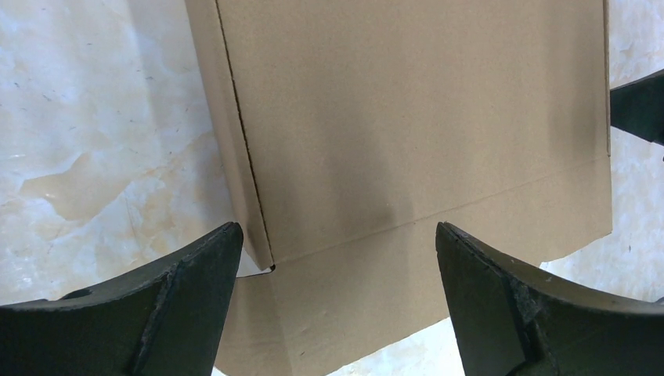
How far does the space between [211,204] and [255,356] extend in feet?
0.278

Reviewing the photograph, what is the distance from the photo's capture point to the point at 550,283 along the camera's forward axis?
8.2 cm

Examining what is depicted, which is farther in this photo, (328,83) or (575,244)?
(575,244)

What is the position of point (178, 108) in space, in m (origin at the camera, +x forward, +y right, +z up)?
(0.179, -0.084, 0.042)

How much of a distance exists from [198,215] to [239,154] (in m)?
0.071

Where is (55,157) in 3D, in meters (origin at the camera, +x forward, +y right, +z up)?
(0.158, -0.134, 0.014)

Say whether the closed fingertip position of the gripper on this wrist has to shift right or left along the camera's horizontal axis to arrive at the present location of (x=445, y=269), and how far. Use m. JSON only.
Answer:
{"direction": "right", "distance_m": 0.043}

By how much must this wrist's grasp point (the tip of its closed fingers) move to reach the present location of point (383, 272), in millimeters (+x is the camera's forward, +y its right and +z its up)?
(16, 22, -22)

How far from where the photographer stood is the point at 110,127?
166 millimetres

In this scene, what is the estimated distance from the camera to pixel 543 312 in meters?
0.070

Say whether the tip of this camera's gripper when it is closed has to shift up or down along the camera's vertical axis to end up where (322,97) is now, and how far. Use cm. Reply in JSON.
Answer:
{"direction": "up", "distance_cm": 5.8}

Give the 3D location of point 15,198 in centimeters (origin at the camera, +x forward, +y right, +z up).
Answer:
(15.4, -14.8, -0.5)

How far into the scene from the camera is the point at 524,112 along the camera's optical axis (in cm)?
19.8

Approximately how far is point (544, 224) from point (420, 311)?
10.5 centimetres

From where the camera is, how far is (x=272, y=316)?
0.146 metres

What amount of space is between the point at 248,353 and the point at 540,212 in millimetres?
188

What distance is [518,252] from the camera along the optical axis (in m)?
0.206

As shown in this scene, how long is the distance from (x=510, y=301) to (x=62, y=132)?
19.7cm

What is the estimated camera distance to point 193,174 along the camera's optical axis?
0.184m

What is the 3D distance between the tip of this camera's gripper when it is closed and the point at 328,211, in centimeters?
1.0

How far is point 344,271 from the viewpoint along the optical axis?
0.513 feet

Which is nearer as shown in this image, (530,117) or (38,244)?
(38,244)

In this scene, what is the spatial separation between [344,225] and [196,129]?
98mm

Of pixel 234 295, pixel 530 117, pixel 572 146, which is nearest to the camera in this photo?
pixel 234 295

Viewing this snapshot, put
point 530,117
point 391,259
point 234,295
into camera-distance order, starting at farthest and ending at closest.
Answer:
point 530,117
point 391,259
point 234,295

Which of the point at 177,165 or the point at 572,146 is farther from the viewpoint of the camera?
the point at 572,146

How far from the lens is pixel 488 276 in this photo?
94 millimetres
